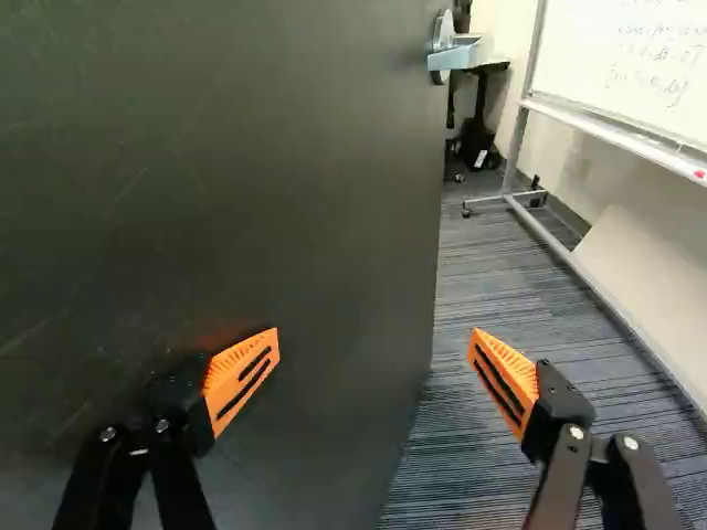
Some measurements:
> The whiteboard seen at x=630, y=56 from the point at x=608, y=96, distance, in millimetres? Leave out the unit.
128
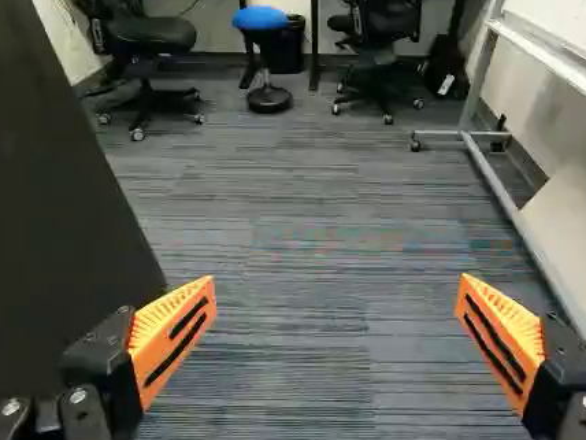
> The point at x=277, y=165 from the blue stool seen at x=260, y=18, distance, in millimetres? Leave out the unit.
852
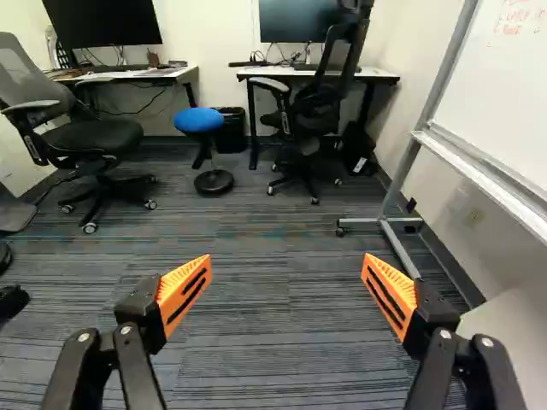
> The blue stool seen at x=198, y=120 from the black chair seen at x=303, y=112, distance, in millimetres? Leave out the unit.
657
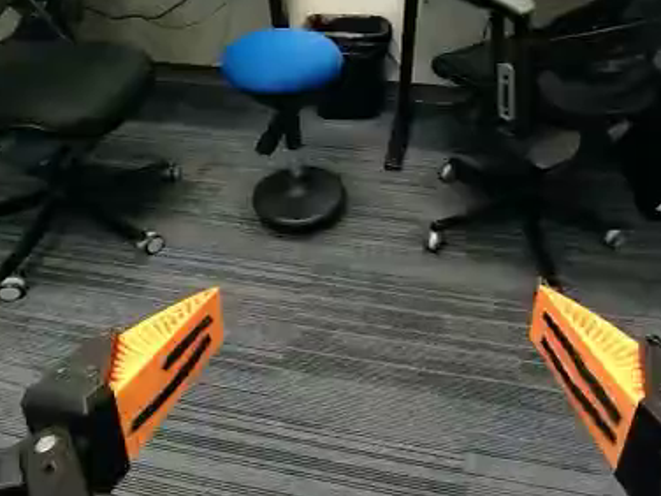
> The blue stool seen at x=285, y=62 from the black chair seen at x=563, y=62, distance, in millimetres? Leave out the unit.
634
